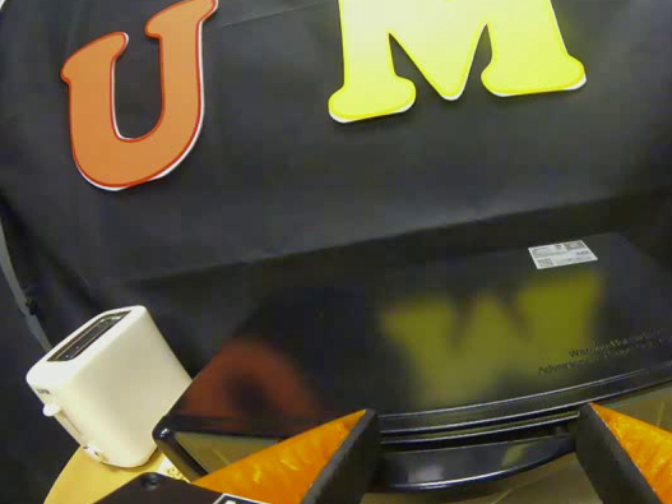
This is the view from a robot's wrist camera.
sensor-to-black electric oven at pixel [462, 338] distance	195 mm
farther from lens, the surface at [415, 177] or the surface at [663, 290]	the surface at [415, 177]
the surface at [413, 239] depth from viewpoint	499 mm
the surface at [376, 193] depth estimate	502 mm
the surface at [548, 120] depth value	430 mm
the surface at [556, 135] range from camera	432 mm
